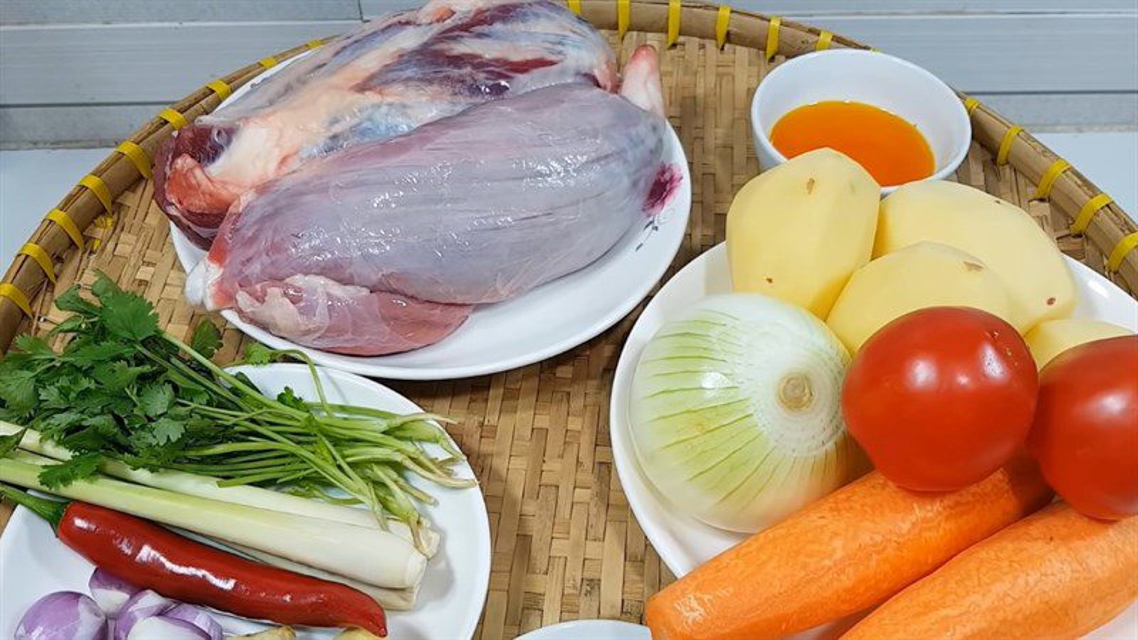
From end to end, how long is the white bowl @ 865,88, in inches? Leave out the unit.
3.9
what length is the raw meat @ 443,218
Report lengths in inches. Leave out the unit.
8.1
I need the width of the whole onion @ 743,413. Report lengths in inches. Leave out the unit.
3.3
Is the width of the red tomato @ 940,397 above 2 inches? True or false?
true
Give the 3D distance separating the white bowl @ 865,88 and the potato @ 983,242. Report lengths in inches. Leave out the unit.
6.7
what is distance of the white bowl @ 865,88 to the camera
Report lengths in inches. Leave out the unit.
31.6
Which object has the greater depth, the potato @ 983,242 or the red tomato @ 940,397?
potato
